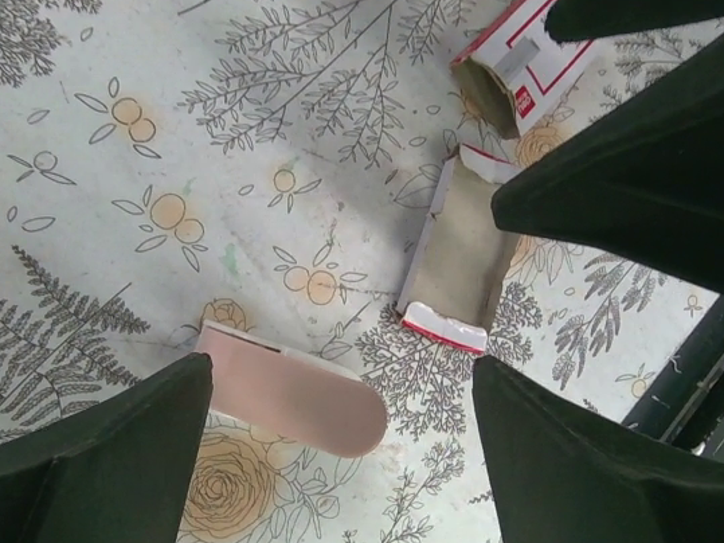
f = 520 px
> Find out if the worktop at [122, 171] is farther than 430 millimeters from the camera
No
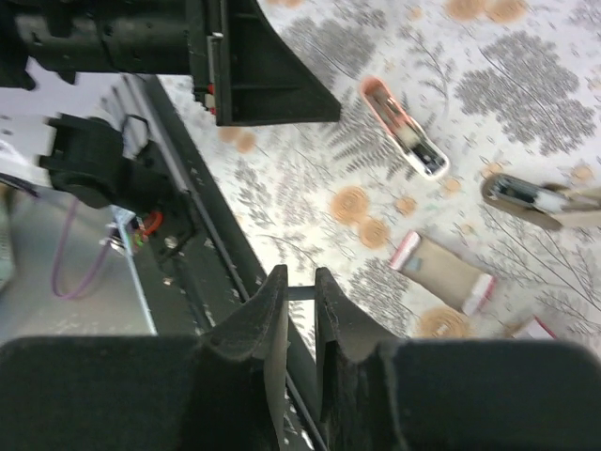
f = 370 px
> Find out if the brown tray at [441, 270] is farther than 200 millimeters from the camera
Yes
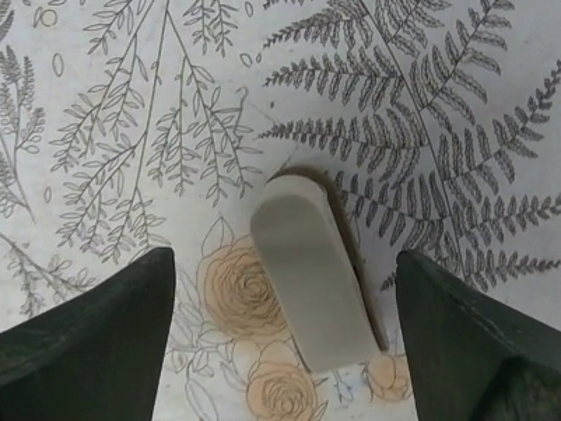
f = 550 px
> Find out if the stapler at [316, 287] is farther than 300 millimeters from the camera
No
